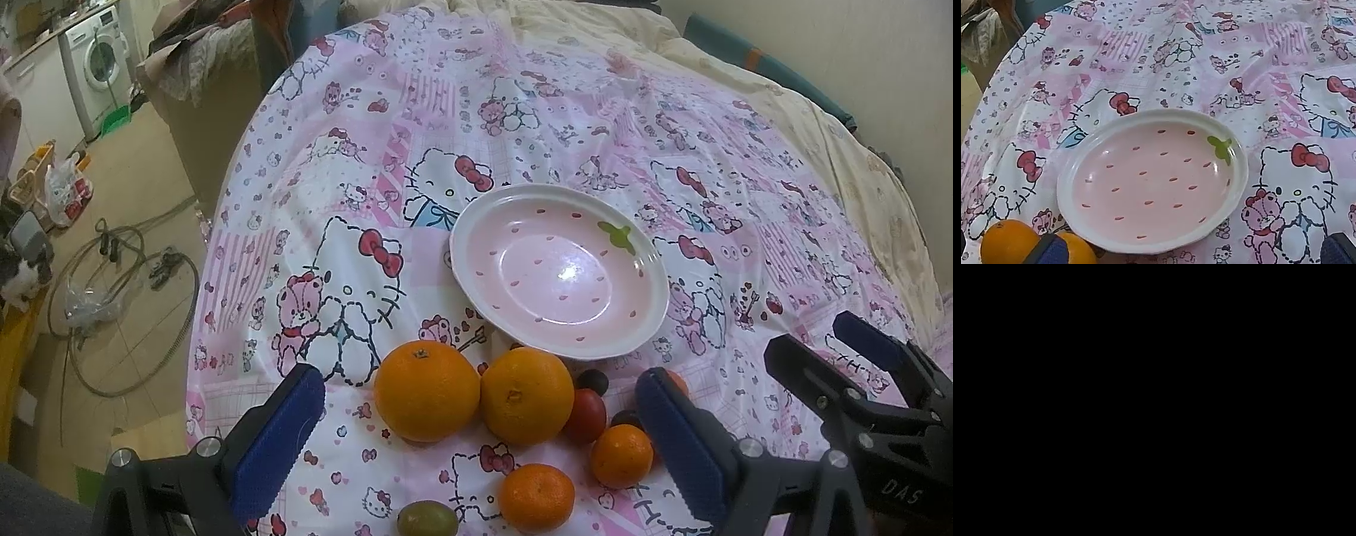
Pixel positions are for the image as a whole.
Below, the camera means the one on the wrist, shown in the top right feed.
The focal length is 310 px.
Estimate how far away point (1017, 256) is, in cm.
22.4
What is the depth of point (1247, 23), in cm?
55.6
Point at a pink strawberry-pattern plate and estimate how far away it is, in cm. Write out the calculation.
Position in the image: (1152, 181)
Edges: (1059, 210), (1245, 153)
Span in the image = sqrt((1245 - 1059)**2 + (210 - 153)**2) = 195 px
Physical span ~ 19.5 cm
Distance = focal length * physical span / span in the image = 310 * 19.5 / 195 = 31.0 cm
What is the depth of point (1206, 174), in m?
0.33
